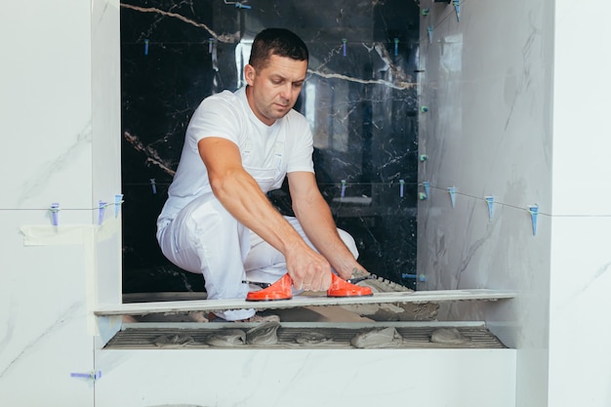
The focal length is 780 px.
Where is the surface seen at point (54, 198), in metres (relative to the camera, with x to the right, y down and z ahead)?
(-0.64, -0.01, 1.98)

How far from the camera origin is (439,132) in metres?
3.20

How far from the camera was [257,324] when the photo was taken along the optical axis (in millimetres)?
2271

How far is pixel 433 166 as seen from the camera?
3314 mm

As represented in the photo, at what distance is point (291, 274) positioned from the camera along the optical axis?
2209 mm

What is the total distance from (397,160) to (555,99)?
74.9 inches

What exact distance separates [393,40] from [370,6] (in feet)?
0.63

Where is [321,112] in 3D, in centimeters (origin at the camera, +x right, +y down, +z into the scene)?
(8, -42, 366)

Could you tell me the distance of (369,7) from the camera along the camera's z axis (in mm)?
3619

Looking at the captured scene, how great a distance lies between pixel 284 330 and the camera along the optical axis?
229 cm

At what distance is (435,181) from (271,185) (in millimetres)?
694

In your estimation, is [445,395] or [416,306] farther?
[416,306]

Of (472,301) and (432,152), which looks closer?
(472,301)

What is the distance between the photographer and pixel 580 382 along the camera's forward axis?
1876 mm

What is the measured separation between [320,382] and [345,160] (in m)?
1.75

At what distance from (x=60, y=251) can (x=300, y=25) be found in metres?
1.96

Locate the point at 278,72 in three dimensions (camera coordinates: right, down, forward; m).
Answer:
(-0.09, -0.46, 2.75)

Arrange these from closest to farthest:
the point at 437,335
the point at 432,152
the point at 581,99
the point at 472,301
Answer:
the point at 581,99
the point at 437,335
the point at 472,301
the point at 432,152

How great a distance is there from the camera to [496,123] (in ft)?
7.57

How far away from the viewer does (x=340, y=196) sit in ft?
12.2

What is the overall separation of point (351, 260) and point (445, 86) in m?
0.80

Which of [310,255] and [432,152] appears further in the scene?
[432,152]

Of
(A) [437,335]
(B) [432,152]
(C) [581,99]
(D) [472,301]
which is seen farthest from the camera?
(B) [432,152]
